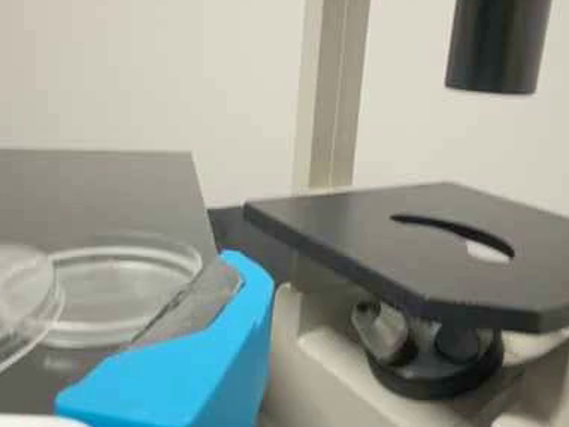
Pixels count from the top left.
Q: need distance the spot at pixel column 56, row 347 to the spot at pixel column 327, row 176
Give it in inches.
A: 9.5 inches
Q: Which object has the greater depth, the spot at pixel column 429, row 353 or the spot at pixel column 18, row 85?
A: the spot at pixel column 18, row 85
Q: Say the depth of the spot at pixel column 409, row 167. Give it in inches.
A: 41.7 inches
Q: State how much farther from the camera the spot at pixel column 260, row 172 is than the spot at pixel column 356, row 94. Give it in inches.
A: 25.6 inches
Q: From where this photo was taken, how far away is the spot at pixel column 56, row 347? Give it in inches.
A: 10.2 inches
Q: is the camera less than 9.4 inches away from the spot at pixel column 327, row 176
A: no
